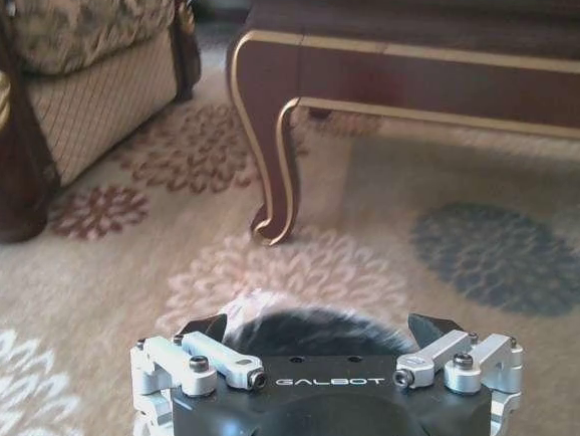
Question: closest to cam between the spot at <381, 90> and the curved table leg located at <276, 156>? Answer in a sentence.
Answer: Checking the spot at <381, 90> against the curved table leg located at <276, 156>, the one with less depth is the spot at <381, 90>.

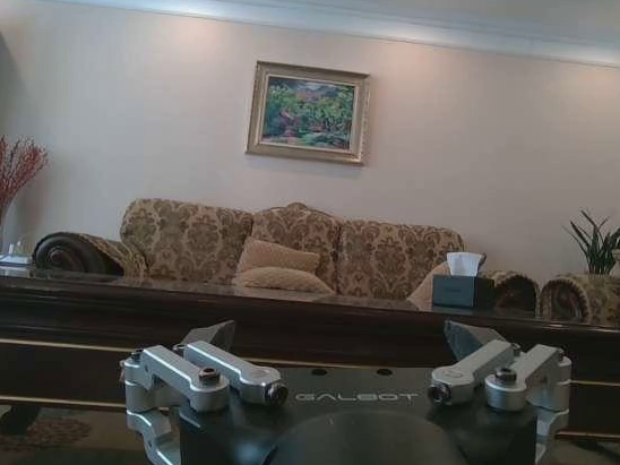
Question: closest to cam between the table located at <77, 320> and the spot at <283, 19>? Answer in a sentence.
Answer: Checking the table located at <77, 320> against the spot at <283, 19>, the one with less depth is the table located at <77, 320>.

